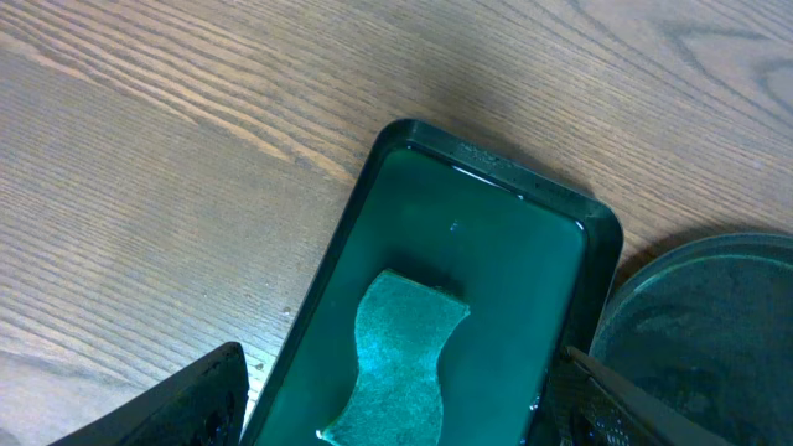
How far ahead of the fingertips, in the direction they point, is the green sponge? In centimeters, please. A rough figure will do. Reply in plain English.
Moving straight along its axis, the tool tip reaches the level of the green sponge after 14 centimetres.
